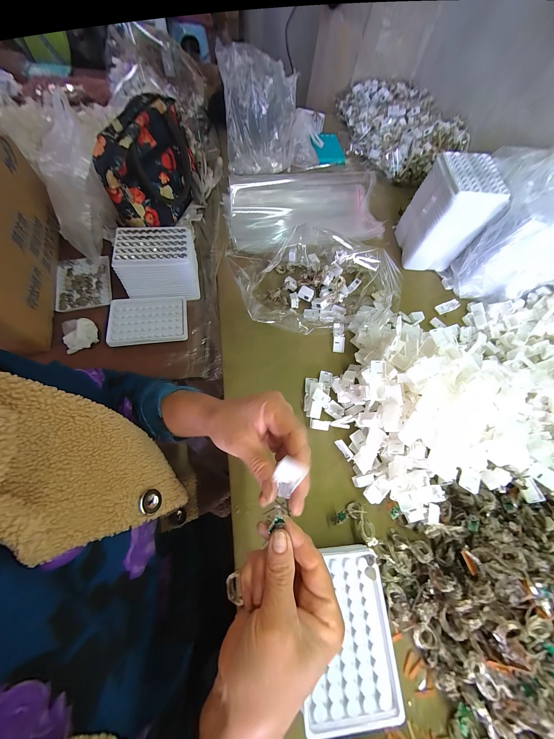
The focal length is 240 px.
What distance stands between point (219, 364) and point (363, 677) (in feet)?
1.35

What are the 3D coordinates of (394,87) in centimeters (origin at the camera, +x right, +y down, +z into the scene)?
(34.7, -83.1, 71.4)

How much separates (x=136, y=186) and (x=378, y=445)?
598mm

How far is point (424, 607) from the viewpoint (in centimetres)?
26.1

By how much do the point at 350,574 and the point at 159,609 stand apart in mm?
237

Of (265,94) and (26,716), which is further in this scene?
(265,94)

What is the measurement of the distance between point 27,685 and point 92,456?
0.452ft

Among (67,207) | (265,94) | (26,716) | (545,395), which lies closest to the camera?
(26,716)

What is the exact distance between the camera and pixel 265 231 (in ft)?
1.80

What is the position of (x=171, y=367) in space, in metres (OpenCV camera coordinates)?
(-0.184, -0.004, 0.424)

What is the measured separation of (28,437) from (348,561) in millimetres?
332

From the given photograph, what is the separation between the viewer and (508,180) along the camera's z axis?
41.5 centimetres

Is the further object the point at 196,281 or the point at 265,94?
the point at 265,94

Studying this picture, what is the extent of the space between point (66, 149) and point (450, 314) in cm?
72.8

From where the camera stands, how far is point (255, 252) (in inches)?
19.33

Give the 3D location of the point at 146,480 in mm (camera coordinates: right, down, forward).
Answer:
(-138, 117, 256)

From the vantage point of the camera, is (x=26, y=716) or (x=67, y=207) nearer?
(x=26, y=716)

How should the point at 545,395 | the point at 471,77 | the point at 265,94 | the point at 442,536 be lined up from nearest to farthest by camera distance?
the point at 442,536 < the point at 545,395 < the point at 265,94 < the point at 471,77

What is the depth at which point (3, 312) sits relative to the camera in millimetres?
337

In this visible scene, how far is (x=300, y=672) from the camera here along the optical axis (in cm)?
15.3

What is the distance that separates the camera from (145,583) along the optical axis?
10.47 inches

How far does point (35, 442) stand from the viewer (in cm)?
19.5

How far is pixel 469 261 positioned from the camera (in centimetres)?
44.2
